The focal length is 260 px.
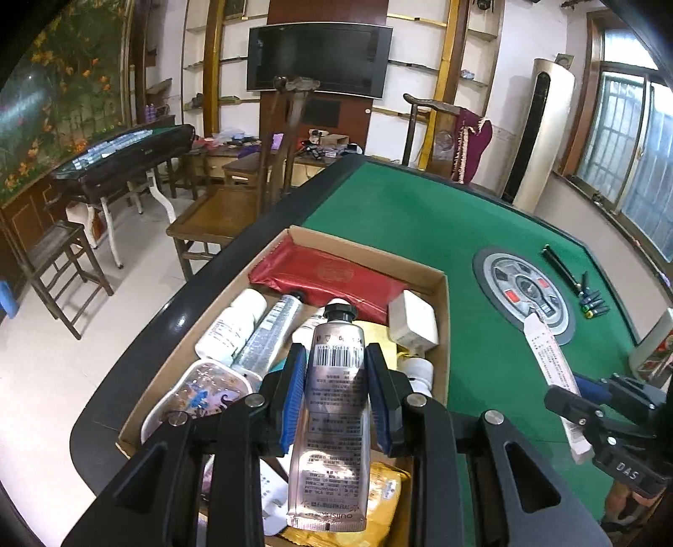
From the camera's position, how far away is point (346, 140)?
200.8cm

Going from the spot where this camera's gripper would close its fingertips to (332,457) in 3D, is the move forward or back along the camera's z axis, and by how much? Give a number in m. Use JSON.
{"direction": "back", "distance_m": 0.040}

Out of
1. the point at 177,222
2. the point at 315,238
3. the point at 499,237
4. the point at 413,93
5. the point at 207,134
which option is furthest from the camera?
the point at 207,134

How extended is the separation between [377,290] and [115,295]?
1.60m

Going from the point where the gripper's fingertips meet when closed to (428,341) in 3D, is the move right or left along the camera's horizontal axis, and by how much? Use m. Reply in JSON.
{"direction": "right", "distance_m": 0.084}

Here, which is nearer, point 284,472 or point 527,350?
point 284,472

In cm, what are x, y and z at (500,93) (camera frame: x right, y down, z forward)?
(142.2, -163.5, 142.7)

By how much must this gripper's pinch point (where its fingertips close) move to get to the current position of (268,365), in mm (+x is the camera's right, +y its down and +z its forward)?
(-57, 35, 75)

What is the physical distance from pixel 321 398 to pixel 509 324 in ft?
1.00

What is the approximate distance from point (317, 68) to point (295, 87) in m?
1.63

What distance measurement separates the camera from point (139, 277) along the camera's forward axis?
1253 mm

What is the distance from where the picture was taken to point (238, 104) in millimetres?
2040

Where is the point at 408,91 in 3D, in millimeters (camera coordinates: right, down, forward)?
(613, -1620, 1674)

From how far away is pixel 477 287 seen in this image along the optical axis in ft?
1.10

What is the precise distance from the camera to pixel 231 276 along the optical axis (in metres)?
0.29

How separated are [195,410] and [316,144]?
2313mm

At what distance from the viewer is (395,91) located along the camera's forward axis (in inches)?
67.38

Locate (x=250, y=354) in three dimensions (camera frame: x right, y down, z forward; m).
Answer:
(-0.073, 0.061, 0.209)

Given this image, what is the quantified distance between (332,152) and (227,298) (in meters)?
2.06

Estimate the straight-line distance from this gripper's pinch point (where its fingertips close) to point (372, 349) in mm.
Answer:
25

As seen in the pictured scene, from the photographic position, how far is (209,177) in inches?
80.24

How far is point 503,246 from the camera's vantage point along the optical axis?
0.44 meters

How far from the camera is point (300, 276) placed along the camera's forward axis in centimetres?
26.8

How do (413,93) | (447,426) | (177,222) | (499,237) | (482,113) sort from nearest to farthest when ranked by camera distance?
(447,426), (499,237), (177,222), (482,113), (413,93)

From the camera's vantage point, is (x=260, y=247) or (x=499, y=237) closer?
(x=260, y=247)

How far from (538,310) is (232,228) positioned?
910 mm

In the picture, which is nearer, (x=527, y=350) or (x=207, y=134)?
(x=527, y=350)
